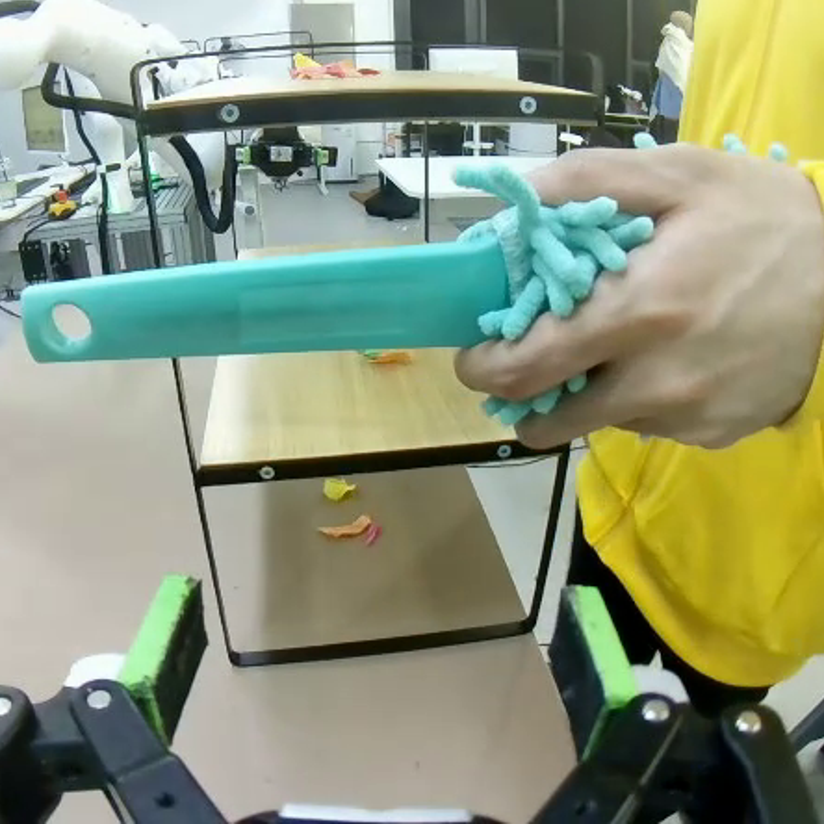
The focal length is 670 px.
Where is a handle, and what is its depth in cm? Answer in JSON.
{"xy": [398, 296], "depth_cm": 20.0}
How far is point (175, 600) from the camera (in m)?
0.126
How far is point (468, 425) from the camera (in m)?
0.363
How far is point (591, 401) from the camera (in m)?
0.195
